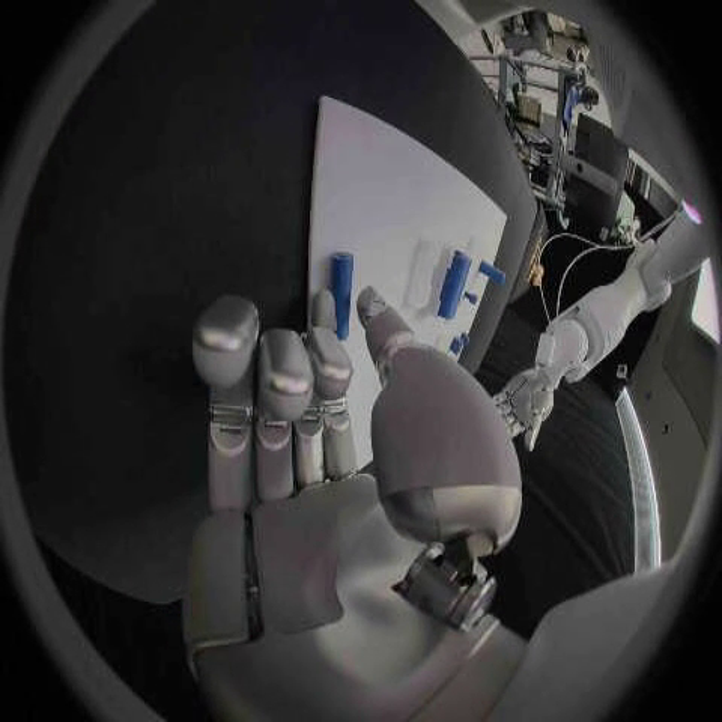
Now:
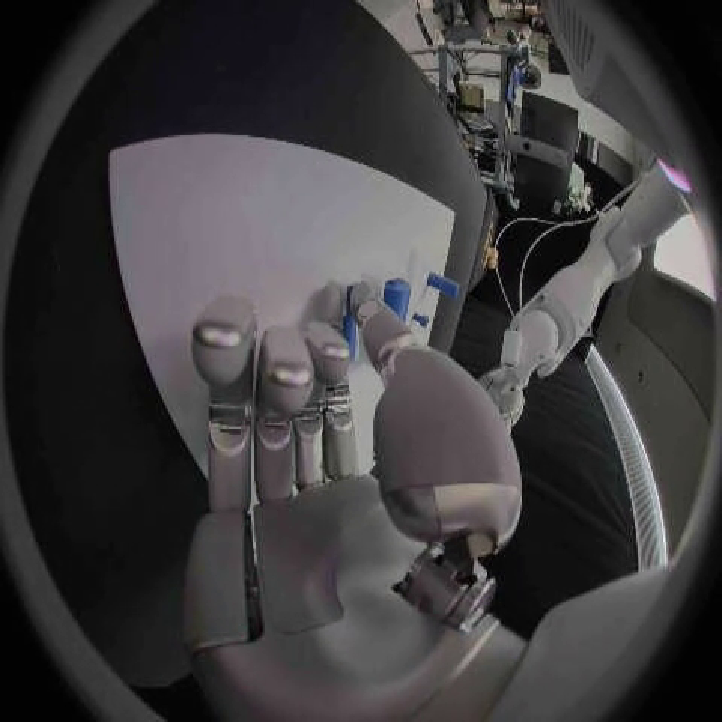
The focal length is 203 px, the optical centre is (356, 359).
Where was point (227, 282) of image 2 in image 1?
[366, 205]
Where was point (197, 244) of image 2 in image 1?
[355, 173]
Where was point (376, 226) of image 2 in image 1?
[450, 206]
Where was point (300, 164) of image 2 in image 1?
[413, 148]
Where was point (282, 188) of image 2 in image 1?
[403, 160]
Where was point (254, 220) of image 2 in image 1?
[386, 174]
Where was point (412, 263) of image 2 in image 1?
[471, 244]
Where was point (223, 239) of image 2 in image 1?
[369, 177]
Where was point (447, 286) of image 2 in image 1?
[495, 274]
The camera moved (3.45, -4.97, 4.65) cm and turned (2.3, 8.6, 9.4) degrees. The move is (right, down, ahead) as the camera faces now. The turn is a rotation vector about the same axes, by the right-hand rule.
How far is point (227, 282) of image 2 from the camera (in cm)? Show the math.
Same point in image 1: (366, 205)
Lens distortion: too large to triangulate
Depth by eye ≈ 8.2 cm
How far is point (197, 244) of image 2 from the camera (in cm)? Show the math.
Same point in image 1: (355, 173)
Lens distortion: too large to triangulate
Depth by eye ≈ 6.5 cm
